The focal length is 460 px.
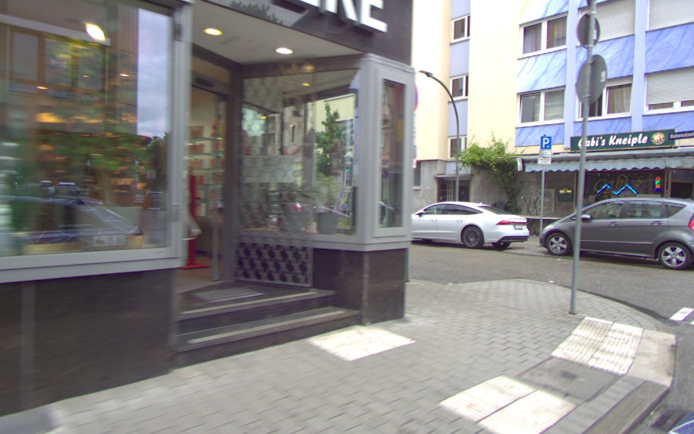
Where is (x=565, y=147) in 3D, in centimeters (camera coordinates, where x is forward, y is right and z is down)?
(1830, 831, -257)

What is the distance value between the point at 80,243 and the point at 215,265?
2.46 metres

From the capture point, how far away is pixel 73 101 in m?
3.33

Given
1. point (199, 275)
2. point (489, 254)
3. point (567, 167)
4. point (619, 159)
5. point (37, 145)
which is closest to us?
point (37, 145)

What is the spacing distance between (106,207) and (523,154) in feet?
60.1

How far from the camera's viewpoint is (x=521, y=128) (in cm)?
1955

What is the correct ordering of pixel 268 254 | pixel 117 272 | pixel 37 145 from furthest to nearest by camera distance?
pixel 268 254, pixel 37 145, pixel 117 272

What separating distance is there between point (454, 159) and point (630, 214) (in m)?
11.6

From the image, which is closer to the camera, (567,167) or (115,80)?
(115,80)

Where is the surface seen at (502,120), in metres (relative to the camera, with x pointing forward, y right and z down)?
(20.06, 6.54, -3.95)

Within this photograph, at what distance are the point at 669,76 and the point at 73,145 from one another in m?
18.5

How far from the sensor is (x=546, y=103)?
1899 cm

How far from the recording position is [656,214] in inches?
445

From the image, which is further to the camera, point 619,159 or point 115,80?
point 619,159

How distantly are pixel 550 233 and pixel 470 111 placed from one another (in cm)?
930

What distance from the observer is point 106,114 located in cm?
337

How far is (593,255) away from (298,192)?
10.1 m

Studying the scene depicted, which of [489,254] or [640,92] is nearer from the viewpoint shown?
[489,254]

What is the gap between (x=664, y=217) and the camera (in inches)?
442

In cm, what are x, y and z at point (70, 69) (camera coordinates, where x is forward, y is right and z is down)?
(307, -193, -99)

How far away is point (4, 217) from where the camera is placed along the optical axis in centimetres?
286

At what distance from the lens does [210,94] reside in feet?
16.8

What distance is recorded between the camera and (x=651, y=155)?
15354mm
